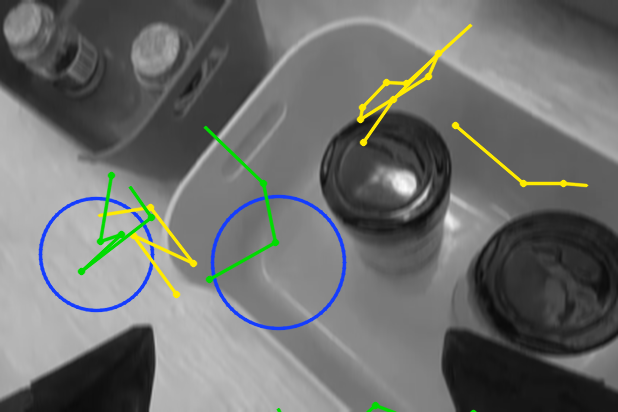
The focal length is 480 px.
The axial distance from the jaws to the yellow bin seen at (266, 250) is 0.164 meters.
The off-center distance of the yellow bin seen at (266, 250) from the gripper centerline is 0.004 meters to the left.
